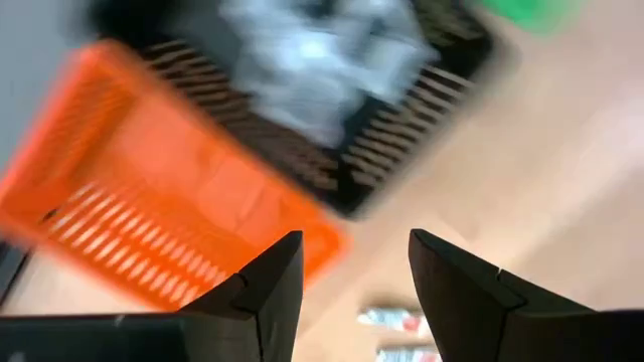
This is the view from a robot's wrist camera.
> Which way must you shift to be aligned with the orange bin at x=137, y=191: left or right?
Left.
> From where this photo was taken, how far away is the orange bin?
21.6 cm.
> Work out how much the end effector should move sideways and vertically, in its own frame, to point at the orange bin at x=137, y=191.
13.5 cm to the left and 2.3 cm down.
